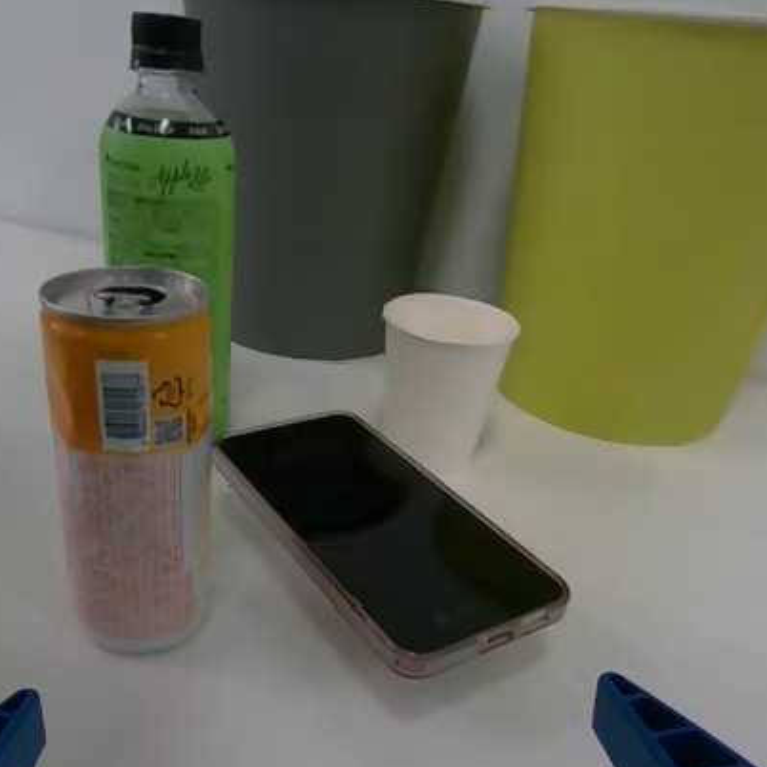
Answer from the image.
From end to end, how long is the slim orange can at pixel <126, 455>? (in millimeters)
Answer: 138 mm
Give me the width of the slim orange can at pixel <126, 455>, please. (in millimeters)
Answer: 50 mm
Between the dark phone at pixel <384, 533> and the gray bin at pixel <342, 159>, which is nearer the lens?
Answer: the dark phone
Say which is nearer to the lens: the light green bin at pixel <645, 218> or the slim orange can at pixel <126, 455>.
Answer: the slim orange can
